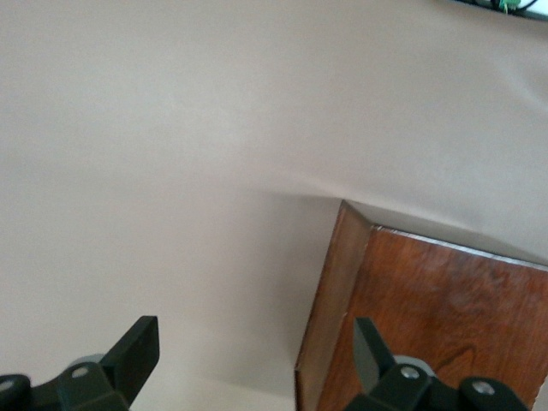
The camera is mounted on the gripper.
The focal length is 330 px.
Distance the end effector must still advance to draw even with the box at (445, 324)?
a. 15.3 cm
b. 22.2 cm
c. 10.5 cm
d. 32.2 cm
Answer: b
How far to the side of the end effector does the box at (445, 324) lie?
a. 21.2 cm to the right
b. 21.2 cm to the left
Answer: a
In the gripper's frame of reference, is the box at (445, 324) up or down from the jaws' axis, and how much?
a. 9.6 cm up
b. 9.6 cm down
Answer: b
